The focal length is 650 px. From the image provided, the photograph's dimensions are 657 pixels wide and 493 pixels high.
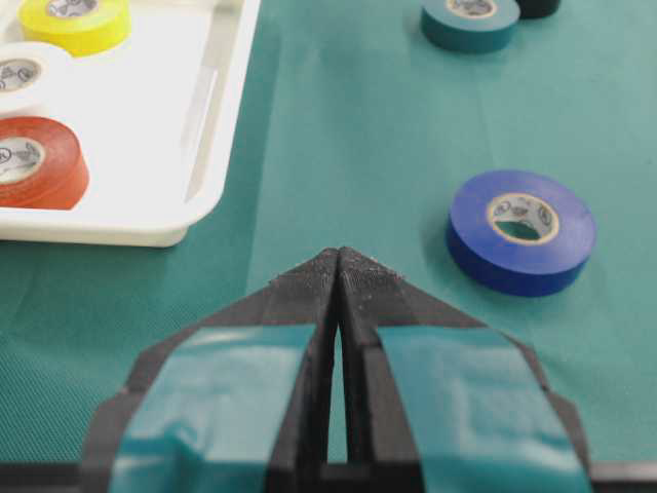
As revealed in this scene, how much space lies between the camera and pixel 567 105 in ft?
1.327

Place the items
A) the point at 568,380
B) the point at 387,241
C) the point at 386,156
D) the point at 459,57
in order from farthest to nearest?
the point at 459,57, the point at 386,156, the point at 387,241, the point at 568,380

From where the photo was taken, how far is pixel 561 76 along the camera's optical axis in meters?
0.429

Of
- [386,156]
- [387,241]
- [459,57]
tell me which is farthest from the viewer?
[459,57]

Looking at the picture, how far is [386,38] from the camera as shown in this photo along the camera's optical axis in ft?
1.478

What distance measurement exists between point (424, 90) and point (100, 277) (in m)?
0.229

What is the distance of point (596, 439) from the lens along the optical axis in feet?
0.808

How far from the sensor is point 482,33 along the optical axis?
438 mm

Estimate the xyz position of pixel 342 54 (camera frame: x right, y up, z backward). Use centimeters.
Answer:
(1.7, 12.4, -43.2)

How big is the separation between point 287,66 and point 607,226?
0.216m

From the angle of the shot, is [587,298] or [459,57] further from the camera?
[459,57]

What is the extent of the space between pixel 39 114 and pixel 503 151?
257 mm

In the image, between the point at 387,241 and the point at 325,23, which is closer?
the point at 387,241

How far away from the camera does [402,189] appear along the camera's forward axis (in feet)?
1.120

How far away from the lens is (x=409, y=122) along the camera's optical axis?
1.258 ft

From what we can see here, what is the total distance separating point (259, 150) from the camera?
0.360 m

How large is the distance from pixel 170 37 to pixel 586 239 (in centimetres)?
29.5

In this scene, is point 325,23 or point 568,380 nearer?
point 568,380

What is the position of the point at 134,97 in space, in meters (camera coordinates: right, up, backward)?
(-0.108, 0.087, -0.389)

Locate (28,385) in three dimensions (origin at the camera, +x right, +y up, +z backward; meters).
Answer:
(-0.113, -0.056, -0.254)

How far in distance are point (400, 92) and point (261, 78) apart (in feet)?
0.287

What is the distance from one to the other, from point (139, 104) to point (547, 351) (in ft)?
0.864

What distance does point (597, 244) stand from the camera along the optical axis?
1.049 ft
